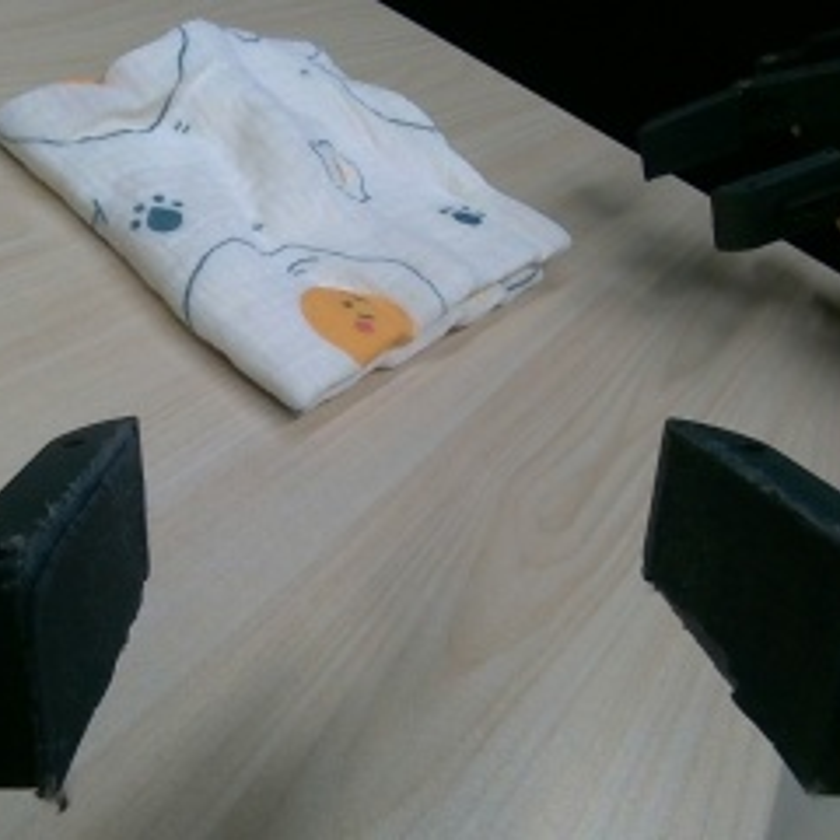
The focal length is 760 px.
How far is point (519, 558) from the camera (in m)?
0.18
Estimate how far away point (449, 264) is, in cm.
23.7
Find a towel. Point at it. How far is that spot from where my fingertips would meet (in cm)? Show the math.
Where the fingertips would meet: at (401, 463), depth ≈ 11.2 cm
Towel: at (278, 190), depth ≈ 23.6 cm
Ahead = object depth - fingertip depth = 23.6 - 11.2 = 12.4 cm
Right of the fingertips ≈ -2.6 cm
Down from the fingertips ≈ -7.8 cm
Distance = √(ahead² + right² + down²) = √(12.4² + (-2.6)² + (-7.8)²) = 14.9 cm
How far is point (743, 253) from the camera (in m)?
0.36
